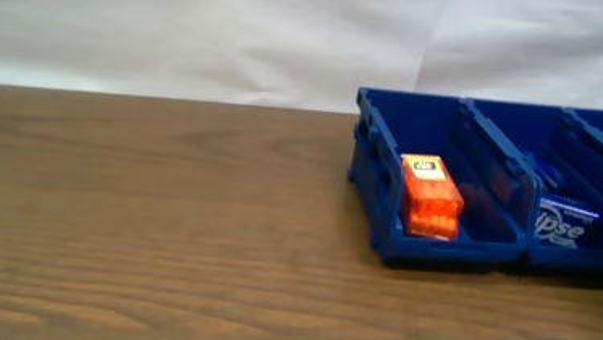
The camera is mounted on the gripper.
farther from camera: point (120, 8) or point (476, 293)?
point (120, 8)

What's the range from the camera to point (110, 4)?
55.6 cm

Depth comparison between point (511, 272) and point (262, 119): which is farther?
point (262, 119)

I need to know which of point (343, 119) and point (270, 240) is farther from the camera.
point (343, 119)

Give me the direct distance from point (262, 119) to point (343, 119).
9.8 cm

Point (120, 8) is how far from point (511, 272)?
46.1 cm

